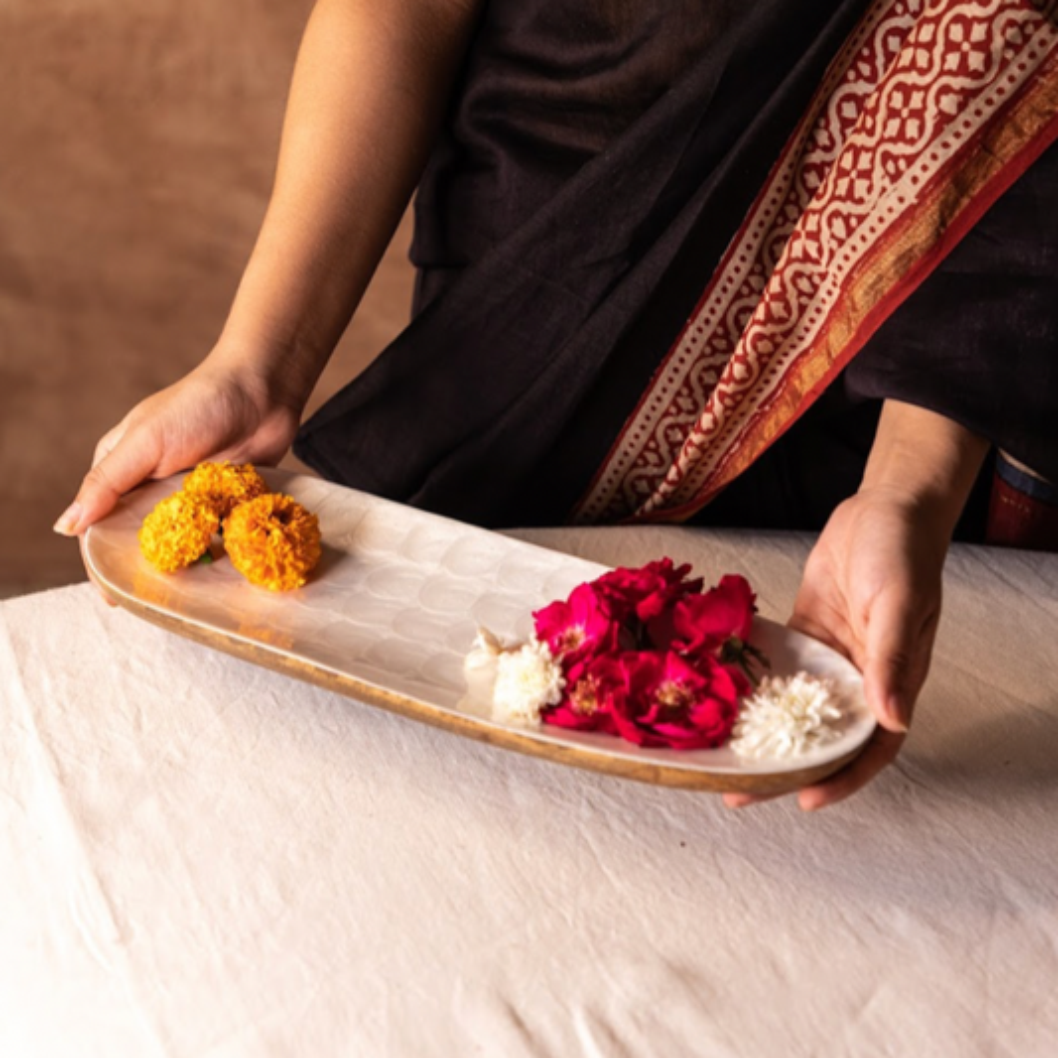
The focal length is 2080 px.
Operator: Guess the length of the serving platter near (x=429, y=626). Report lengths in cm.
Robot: 43.8 centimetres
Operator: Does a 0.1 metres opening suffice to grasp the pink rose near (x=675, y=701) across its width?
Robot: Yep
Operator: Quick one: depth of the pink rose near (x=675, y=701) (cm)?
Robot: 101.2 centimetres
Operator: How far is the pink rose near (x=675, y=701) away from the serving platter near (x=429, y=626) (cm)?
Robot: 18.2 centimetres
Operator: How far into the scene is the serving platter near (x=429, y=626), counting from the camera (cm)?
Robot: 114.0 centimetres
